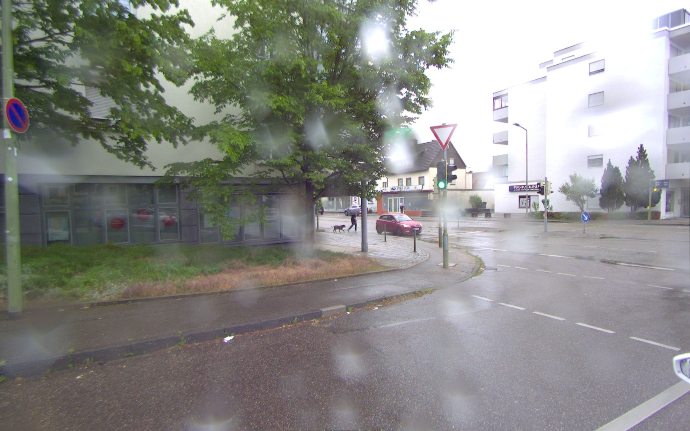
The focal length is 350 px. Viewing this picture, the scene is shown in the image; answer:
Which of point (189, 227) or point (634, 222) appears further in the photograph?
point (634, 222)

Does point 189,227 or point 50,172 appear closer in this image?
point 50,172

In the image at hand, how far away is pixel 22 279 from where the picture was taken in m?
5.27

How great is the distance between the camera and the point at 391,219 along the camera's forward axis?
83.0 feet

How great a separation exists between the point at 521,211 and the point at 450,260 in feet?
104

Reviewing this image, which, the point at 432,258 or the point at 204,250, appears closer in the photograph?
the point at 204,250

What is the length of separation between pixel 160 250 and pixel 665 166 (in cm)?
3721

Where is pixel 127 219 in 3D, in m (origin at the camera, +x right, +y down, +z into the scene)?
(-6.53, 0.03, 10.46)

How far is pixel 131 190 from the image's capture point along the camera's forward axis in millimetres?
10495

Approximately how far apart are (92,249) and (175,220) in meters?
2.72

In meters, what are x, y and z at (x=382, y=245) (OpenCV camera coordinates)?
(1.62, 1.21, 16.36)

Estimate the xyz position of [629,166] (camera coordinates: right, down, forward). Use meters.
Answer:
(23.05, -4.05, 28.97)

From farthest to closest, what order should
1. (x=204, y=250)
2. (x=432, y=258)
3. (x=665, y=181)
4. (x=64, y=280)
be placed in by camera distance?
(x=665, y=181) > (x=432, y=258) > (x=204, y=250) > (x=64, y=280)

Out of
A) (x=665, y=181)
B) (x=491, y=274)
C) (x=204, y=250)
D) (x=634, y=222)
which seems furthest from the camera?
(x=665, y=181)

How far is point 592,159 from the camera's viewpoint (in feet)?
116

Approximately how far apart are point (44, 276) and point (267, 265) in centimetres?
387

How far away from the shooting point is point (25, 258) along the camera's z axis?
6.71 metres

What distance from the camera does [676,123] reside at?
31.0 meters

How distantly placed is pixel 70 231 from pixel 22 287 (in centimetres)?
542

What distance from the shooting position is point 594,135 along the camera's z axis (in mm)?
32688

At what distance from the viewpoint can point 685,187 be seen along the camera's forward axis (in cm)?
3102

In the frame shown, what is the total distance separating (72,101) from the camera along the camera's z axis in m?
6.74

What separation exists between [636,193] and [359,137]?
29.3m
